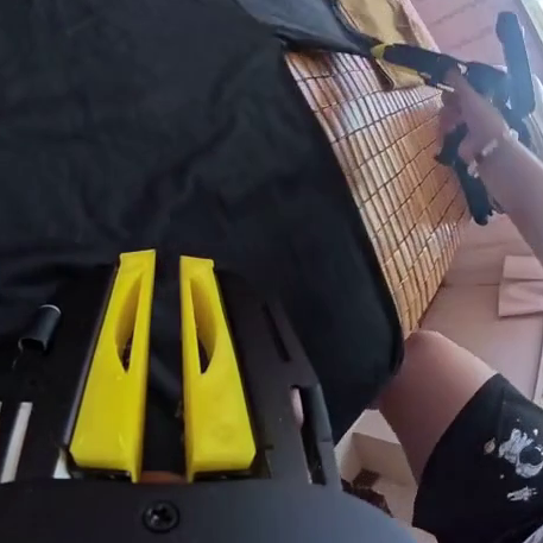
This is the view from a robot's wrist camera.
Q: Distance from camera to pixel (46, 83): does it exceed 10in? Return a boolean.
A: False
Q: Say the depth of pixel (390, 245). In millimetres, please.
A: Pixel (390, 245) sits about 404mm away.
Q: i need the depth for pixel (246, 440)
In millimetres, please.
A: Pixel (246, 440) sits about 67mm away.
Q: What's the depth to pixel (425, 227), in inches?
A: About 19.2in from the camera.
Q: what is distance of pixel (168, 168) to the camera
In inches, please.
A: 8.4in or so.
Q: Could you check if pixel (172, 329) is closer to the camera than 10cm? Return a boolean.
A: False
